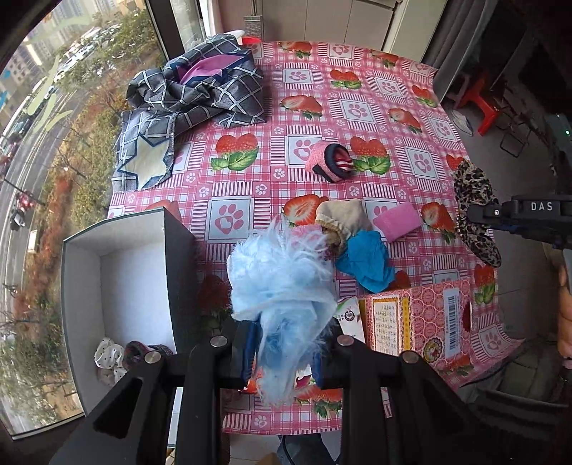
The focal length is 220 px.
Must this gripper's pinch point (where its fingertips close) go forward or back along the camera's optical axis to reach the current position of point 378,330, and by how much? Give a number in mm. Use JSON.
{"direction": "forward", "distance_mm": 74}

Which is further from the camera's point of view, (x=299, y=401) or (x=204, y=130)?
(x=204, y=130)

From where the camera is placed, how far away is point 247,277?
0.314ft

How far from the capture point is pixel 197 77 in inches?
12.40

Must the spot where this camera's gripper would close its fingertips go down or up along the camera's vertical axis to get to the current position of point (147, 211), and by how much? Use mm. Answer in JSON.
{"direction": "up", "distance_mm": 73}

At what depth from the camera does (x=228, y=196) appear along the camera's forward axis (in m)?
0.332

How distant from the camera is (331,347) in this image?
0.080 meters

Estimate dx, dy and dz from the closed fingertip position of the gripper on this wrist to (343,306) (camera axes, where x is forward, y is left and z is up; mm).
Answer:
(100, -70, -35)

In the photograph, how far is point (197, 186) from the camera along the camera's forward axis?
338mm

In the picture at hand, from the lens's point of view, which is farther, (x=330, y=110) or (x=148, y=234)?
(x=330, y=110)

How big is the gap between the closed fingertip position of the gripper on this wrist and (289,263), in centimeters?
4.6

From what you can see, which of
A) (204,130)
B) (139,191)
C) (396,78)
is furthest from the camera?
(396,78)

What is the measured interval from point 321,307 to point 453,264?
36.7 cm

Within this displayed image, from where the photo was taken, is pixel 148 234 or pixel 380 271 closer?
pixel 380 271

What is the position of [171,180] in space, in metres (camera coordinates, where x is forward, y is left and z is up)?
(0.340, 0.191, 0.112)

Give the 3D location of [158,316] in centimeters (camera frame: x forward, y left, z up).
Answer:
(28.0, 18.3, -10.8)

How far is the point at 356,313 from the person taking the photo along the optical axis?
0.229m

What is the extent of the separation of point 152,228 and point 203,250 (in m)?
0.084

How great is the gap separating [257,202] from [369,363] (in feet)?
0.959

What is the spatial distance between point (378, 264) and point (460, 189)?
123 millimetres

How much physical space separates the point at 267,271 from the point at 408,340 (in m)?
0.140

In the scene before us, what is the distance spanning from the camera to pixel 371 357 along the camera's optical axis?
68mm

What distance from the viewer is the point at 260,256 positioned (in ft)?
0.322

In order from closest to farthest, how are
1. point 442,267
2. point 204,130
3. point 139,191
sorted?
point 442,267
point 139,191
point 204,130

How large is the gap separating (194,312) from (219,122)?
1.114 feet

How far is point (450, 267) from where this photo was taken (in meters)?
0.303

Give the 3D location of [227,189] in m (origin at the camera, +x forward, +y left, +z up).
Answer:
(0.336, 0.084, 0.087)
